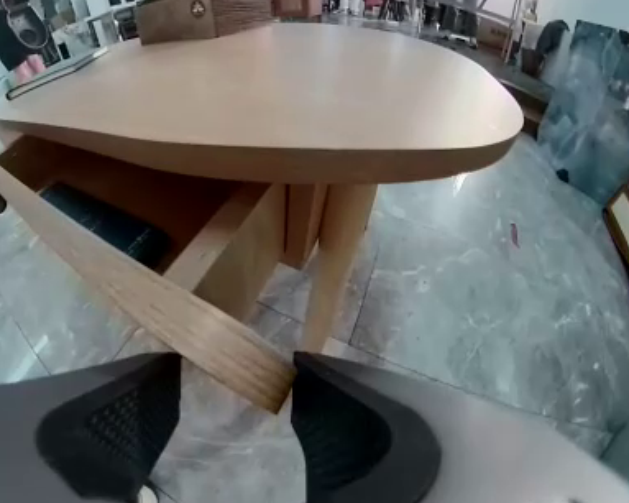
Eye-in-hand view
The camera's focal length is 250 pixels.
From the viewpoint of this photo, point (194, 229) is 142 millimeters away.
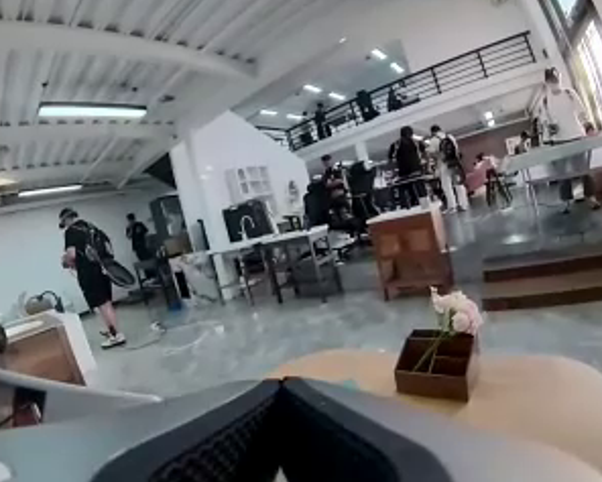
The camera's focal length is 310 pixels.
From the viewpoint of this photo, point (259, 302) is 3886 millimeters away.
